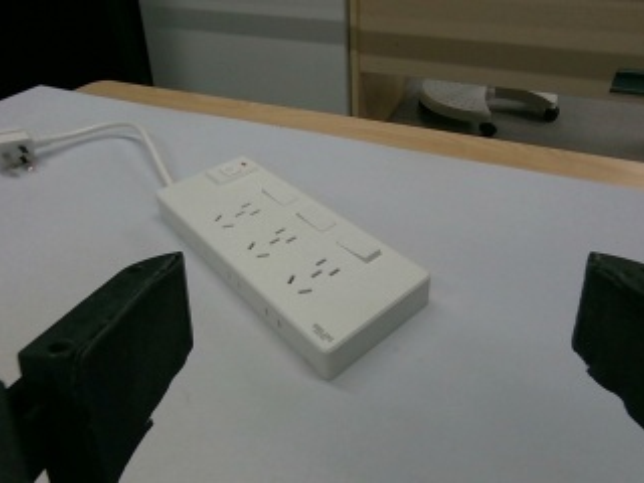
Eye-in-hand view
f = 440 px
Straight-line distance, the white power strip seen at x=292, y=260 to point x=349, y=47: 54 inches.
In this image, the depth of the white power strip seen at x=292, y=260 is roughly 11 inches.
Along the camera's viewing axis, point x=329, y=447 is 8 inches out.
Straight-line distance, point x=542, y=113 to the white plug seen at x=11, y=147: 79 inches.
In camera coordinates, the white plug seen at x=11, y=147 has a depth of 17 inches.
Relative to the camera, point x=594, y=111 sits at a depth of 77 inches.
